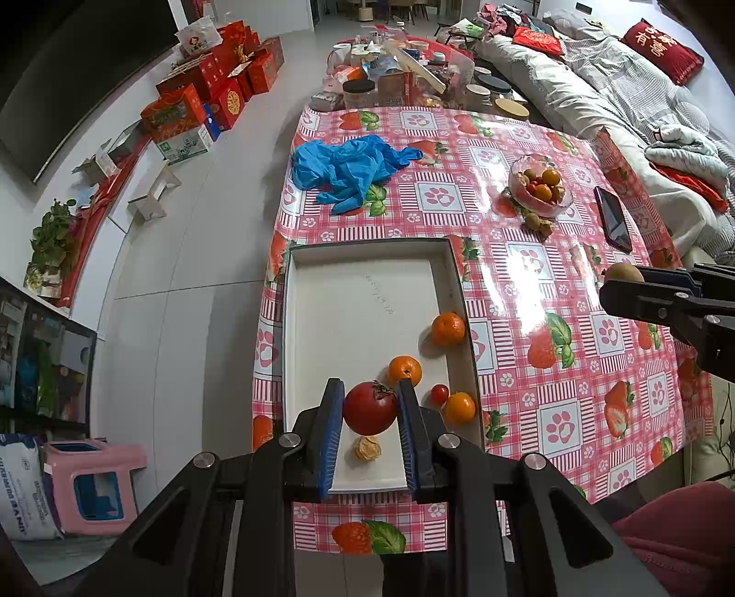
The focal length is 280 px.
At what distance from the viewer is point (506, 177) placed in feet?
1.45

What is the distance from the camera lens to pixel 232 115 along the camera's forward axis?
4.569ft

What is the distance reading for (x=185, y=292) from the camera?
98.9cm

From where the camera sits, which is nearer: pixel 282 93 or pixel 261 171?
pixel 261 171

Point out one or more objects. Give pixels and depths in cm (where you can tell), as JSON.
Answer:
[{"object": "pink stool", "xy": [92, 487]}, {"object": "cherry tomato", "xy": [439, 393], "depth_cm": 29.7}, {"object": "white tray", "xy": [362, 280], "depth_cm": 36.3}, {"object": "red tomato", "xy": [370, 408], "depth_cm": 10.8}, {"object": "clear bowl", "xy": [565, 202]}, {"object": "black phone", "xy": [613, 225]}]

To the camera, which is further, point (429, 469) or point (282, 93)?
point (282, 93)

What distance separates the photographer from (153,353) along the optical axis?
2.928 feet

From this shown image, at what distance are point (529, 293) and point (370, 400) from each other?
1.118 ft

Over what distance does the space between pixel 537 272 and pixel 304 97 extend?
1980 millimetres

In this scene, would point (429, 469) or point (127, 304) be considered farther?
point (127, 304)

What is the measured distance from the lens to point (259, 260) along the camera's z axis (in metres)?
1.02

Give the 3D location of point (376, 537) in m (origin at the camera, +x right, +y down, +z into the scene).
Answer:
(0.007, 0.256, 0.251)

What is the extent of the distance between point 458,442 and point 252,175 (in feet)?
4.87

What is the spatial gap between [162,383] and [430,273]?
1050 mm

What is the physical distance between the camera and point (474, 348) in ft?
1.09

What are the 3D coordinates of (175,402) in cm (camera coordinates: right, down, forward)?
(-71.7, 32.8, 82.6)

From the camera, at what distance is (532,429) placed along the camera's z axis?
0.958 ft

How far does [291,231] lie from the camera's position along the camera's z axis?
1.287 feet
